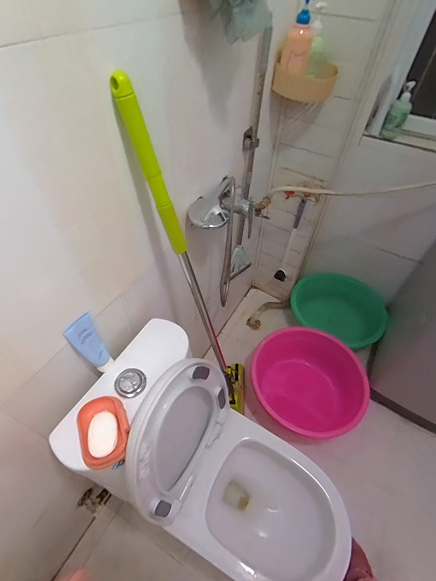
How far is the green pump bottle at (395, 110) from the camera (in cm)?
111.9
